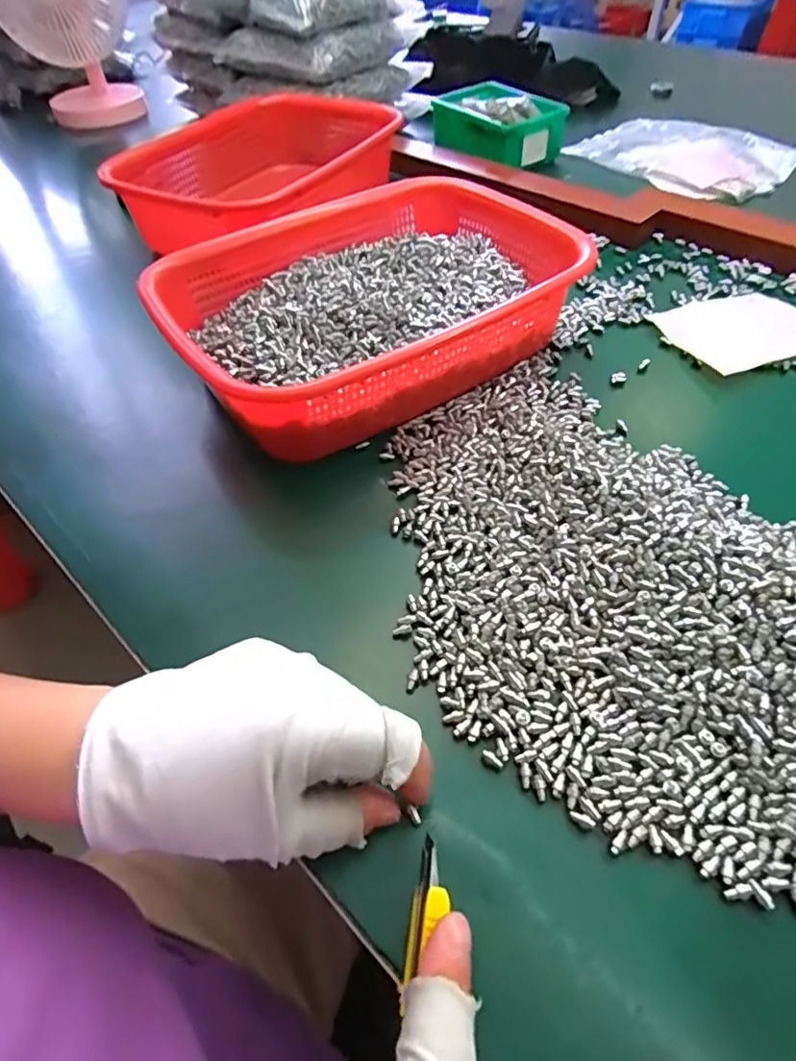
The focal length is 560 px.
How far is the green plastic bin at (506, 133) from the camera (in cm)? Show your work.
Edges: (431, 102), (563, 140)
True size ≈ 16.6 cm
Size in pixels = √((563 − 431)² + (140 − 102)²) = 137 px
Depth = focal length × true size / size in pixels = 560 × 16.6 / 137 = 67.9 cm
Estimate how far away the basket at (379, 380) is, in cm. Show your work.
Edges: (195, 372), (592, 240)
True size ≈ 30.5 cm
Size in pixels = √((592 − 195)² + (372 − 240)²) = 418 px
Depth = focal length × true size / size in pixels = 560 × 30.5 / 418 = 40.9 cm
